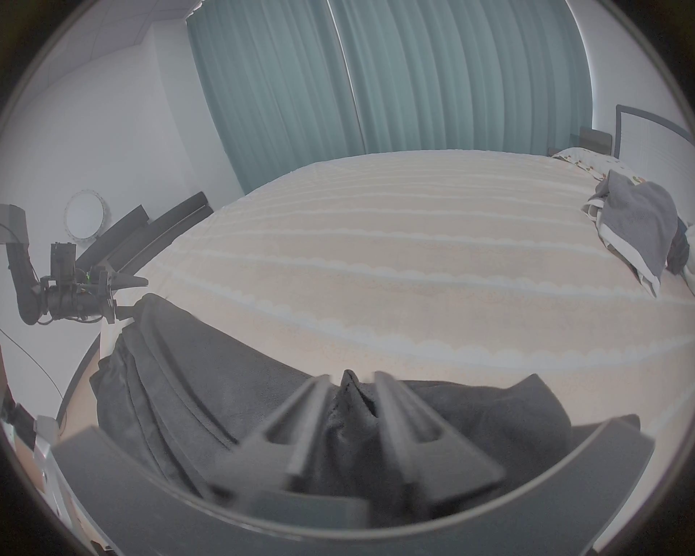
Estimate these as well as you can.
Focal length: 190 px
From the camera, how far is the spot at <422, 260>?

7.6 inches

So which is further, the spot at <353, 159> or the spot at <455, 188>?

The spot at <353, 159>

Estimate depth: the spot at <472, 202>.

10.7 inches

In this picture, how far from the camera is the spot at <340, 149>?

52.4 inches

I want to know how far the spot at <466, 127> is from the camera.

34.7 inches

